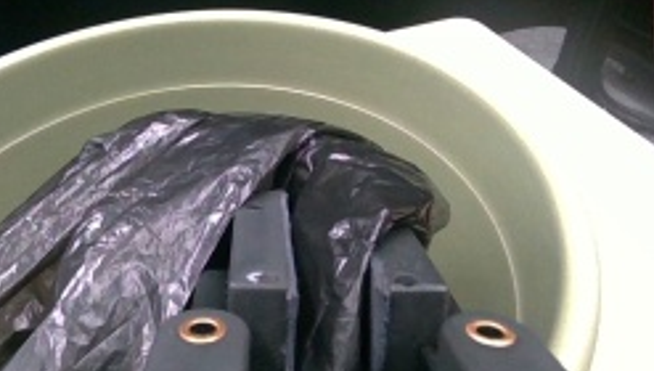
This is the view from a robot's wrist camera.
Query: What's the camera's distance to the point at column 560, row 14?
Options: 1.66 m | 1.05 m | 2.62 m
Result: 1.66 m
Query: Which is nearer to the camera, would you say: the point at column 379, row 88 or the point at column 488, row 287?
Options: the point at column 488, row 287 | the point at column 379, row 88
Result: the point at column 488, row 287
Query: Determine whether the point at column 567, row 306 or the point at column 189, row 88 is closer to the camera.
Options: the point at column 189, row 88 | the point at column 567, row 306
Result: the point at column 567, row 306
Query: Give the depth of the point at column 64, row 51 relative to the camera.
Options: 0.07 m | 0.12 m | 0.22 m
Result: 0.22 m
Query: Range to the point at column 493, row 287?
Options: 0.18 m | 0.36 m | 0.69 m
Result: 0.18 m
